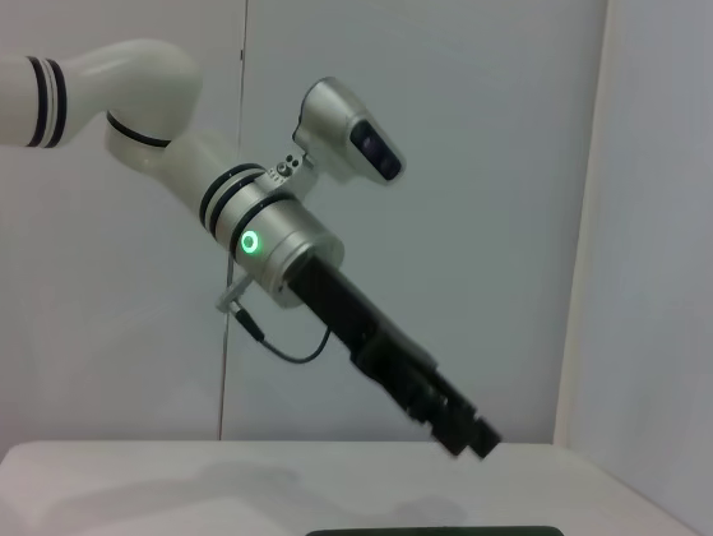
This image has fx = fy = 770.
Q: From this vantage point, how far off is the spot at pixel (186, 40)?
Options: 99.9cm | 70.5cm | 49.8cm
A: 70.5cm
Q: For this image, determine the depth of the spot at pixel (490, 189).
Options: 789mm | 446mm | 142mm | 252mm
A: 789mm
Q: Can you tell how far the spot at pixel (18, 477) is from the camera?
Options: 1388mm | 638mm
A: 638mm
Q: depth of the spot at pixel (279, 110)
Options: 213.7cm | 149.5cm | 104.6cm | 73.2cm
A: 73.2cm
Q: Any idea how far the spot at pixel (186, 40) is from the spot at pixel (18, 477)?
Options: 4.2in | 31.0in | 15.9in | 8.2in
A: 15.9in
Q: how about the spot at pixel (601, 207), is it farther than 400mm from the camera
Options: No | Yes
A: Yes
